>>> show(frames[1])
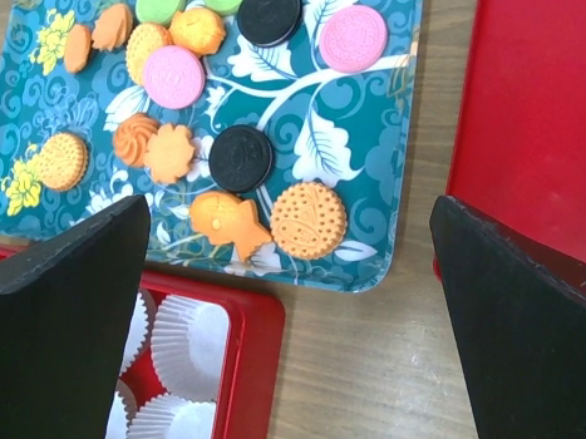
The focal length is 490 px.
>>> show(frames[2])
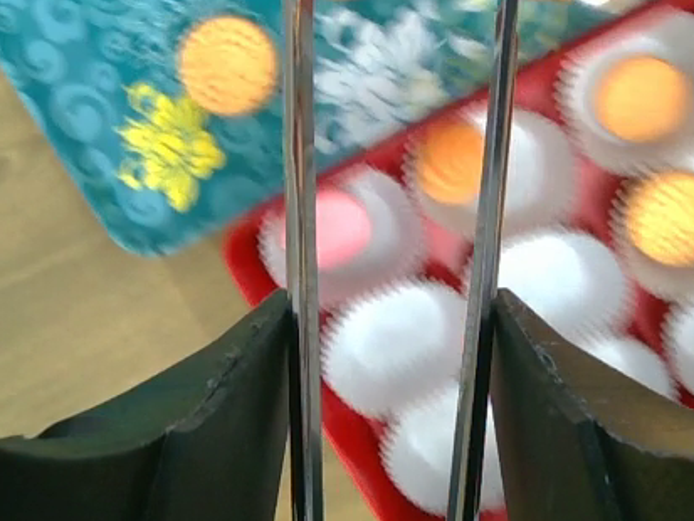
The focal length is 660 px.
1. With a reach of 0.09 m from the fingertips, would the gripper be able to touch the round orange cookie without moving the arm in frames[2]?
No
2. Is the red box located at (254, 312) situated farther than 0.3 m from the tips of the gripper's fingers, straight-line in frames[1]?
No
